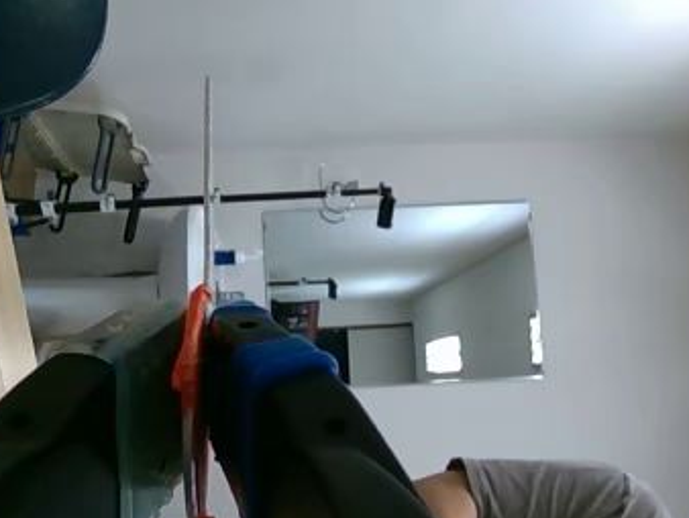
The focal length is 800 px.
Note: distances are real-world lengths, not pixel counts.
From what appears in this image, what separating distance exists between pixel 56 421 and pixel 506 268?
274.0cm

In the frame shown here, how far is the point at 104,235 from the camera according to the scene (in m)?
2.403

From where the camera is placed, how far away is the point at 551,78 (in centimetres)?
219.9

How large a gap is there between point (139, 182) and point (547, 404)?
144.1cm

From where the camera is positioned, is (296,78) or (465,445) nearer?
(296,78)

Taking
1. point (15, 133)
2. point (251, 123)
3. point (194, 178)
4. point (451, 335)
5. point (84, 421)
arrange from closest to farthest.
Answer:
point (84, 421), point (15, 133), point (251, 123), point (194, 178), point (451, 335)

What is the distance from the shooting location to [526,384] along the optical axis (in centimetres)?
257.1

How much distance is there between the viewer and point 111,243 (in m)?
2.403

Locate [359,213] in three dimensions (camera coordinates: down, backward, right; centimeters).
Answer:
(-14.5, -258.7, 4.5)

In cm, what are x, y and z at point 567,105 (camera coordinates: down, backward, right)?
(-44.2, -239.0, 63.9)

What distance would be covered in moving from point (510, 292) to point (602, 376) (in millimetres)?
397

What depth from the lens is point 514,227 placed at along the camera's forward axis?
270.1 cm

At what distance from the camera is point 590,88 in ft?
7.481

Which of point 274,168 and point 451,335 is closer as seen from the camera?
point 274,168

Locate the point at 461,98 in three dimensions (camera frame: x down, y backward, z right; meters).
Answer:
(-0.446, -2.302, 0.324)

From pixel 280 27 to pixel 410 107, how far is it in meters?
0.616

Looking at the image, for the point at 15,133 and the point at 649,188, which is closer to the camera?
the point at 15,133

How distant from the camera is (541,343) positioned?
8.481 ft

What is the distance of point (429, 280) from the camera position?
9.896 feet

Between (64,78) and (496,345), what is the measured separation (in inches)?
95.77

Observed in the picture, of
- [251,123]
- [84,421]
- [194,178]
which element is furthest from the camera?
[194,178]

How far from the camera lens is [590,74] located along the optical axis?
2.185 metres

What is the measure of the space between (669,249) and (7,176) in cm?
202.1
